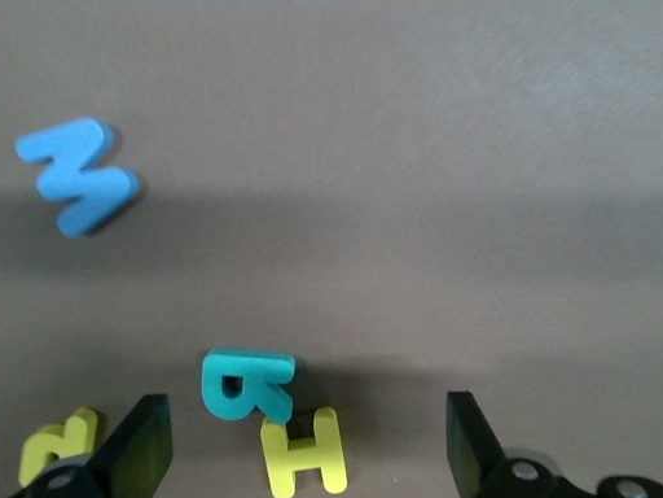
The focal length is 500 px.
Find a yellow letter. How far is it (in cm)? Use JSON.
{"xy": [285, 457], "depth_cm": 18.5}
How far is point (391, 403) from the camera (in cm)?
19.2
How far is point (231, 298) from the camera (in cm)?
18.9
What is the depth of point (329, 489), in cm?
18.6
